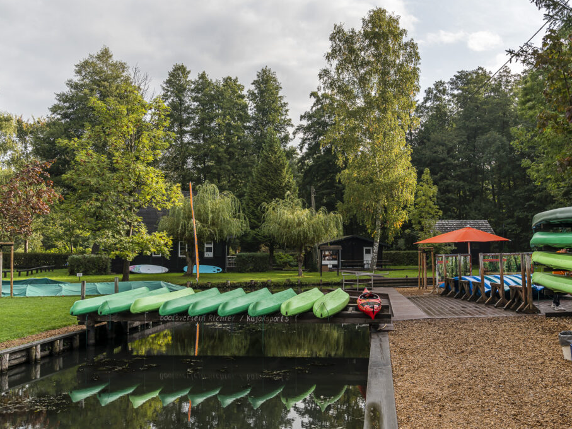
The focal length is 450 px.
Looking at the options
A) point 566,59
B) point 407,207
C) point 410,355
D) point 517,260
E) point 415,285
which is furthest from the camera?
point 407,207

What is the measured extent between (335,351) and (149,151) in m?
11.8

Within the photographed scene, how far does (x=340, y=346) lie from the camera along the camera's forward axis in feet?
36.2

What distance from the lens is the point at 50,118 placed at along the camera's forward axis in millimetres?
40576

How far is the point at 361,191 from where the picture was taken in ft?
85.0

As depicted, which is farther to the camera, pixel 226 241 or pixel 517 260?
pixel 226 241

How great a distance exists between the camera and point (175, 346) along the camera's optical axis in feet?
38.5

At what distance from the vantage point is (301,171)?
47.9 m

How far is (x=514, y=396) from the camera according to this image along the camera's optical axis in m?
4.80

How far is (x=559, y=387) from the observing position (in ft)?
16.3

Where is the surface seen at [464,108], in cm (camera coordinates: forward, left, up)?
(4363, -1773, 1054)

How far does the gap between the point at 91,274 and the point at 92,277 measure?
4.66m

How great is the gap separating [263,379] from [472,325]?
14.4 ft

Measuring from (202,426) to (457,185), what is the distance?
3801 centimetres

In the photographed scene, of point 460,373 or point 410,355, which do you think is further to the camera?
point 410,355

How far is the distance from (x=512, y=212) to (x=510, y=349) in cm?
3554

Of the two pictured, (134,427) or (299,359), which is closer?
(134,427)

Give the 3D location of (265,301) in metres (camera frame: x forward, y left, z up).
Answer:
(10.67, 0.47, -2.08)

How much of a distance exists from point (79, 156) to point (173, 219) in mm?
7714

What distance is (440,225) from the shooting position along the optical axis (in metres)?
30.7

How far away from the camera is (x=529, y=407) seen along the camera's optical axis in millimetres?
4451

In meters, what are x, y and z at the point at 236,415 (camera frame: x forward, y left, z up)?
(6.53, 0.72, -2.93)

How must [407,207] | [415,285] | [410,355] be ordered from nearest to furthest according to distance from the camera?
[410,355]
[415,285]
[407,207]
